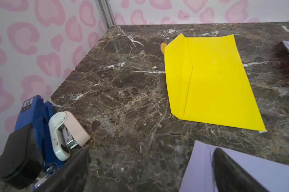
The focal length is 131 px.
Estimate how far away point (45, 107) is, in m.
0.229
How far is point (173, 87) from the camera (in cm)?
21.8
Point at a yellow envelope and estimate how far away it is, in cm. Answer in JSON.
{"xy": [209, 82], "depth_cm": 23.1}
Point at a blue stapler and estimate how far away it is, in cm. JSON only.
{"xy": [33, 110], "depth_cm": 19.7}
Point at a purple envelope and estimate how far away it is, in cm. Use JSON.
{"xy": [270, 177], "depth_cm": 14.1}
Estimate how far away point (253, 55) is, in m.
0.259
